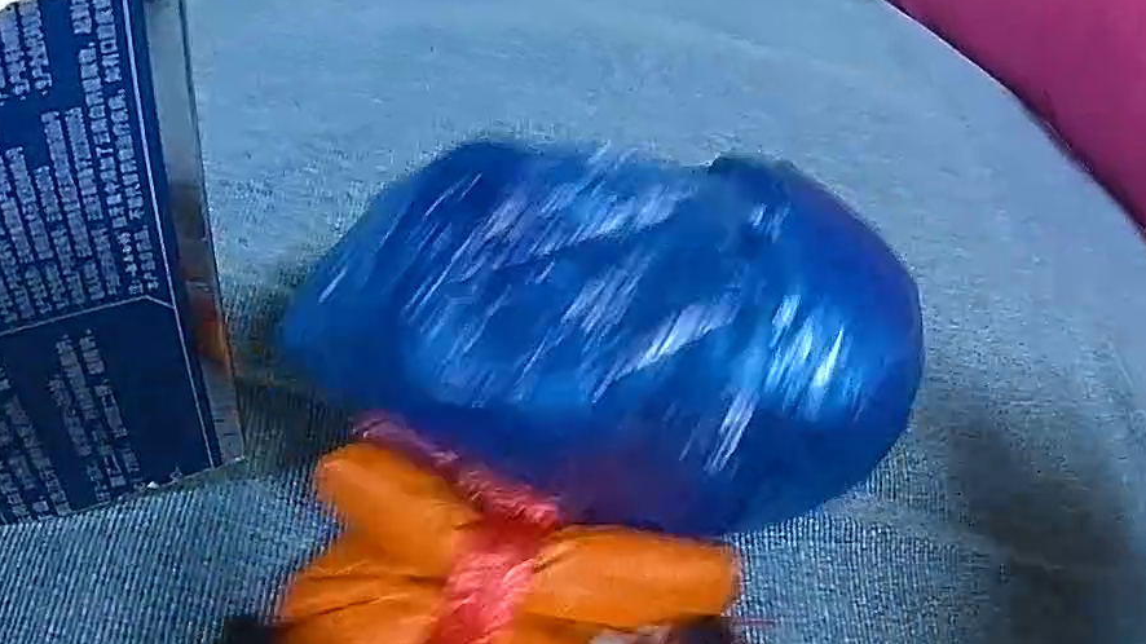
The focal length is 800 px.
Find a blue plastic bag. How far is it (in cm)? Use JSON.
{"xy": [669, 348], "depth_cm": 9.4}
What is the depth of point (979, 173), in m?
0.253
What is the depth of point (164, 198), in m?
0.091
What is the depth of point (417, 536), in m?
0.114
